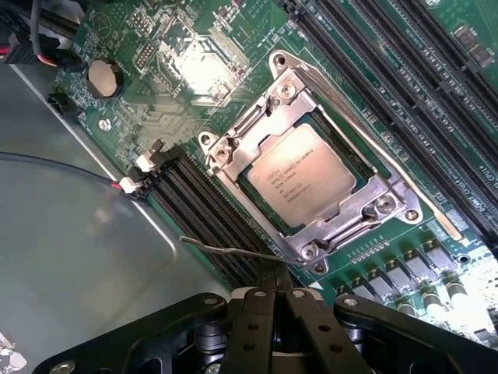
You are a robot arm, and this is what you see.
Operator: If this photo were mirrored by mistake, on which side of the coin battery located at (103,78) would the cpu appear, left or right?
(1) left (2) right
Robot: 1
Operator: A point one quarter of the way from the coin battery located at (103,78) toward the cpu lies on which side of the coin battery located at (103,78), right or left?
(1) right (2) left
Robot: 1
